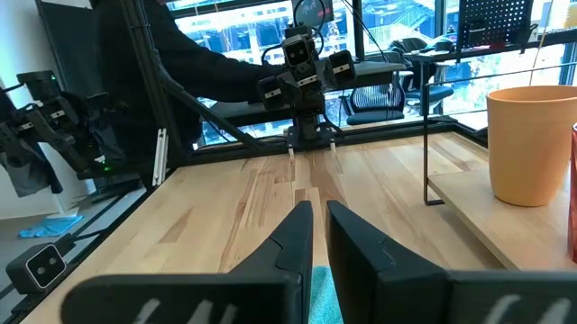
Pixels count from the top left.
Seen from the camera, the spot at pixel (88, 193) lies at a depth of 293.9 centimeters.
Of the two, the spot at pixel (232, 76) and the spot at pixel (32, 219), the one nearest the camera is the spot at pixel (232, 76).
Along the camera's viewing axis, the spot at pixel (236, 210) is 52.1 centimeters out.
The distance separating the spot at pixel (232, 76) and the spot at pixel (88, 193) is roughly 288.5 centimeters.
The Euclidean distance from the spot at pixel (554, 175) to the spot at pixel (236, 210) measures 43.9 centimeters.
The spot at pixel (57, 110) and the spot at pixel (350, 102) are 263.4 centimeters apart.
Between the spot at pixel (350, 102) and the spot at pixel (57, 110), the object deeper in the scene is the spot at pixel (350, 102).
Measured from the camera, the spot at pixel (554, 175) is 30.7 centimeters away.
